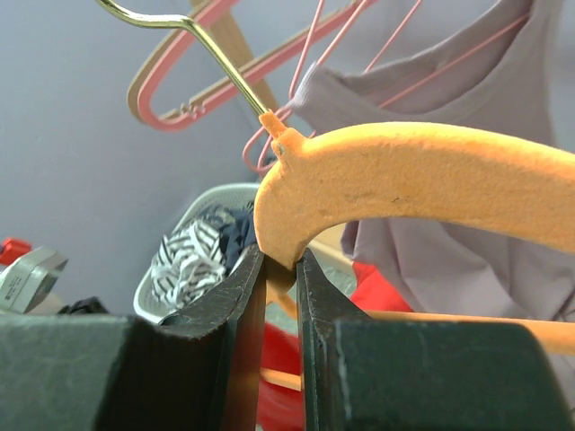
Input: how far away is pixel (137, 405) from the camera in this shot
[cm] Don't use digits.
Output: four centimetres
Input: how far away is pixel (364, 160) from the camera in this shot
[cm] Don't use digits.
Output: eight centimetres
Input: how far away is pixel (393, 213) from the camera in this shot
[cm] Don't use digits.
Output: nine centimetres
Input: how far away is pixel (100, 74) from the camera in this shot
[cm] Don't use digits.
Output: sixty-nine centimetres
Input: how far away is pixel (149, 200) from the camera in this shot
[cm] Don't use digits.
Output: eighty-one centimetres
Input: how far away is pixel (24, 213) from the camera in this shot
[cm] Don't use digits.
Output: sixty-two centimetres
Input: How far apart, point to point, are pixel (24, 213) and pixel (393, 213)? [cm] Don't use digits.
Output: seventy-three centimetres
